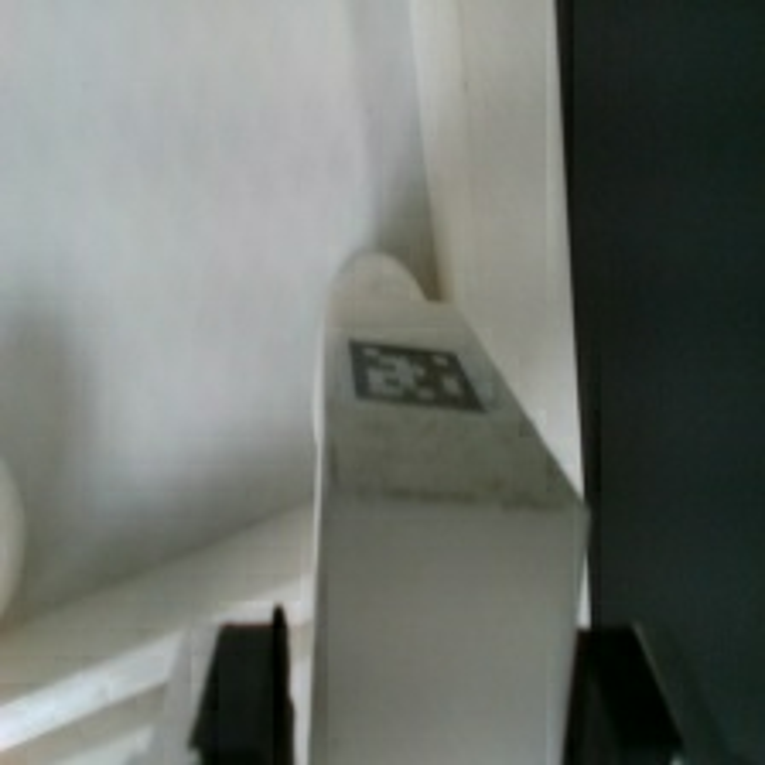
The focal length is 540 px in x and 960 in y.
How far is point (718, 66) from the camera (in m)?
0.149
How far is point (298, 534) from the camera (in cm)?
14.4
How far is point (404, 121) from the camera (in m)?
0.140
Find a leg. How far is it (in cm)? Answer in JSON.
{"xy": [438, 513], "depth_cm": 6.1}
